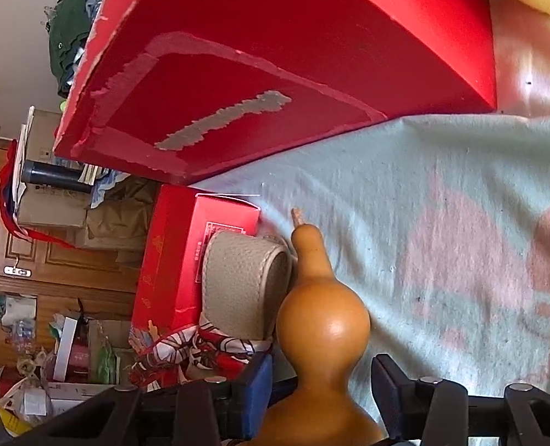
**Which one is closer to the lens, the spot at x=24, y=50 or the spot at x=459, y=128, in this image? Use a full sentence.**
Of the two, the spot at x=24, y=50 and the spot at x=459, y=128, the one nearest the camera is the spot at x=459, y=128.

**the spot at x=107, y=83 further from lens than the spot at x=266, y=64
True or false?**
True.

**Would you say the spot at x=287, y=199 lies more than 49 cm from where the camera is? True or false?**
False.

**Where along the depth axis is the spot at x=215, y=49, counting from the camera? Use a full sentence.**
From the lens, the spot at x=215, y=49 is about 13.7 cm away.

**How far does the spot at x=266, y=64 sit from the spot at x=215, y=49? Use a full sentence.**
The 3D distance between the spot at x=215, y=49 and the spot at x=266, y=64 comes to 2.0 cm.

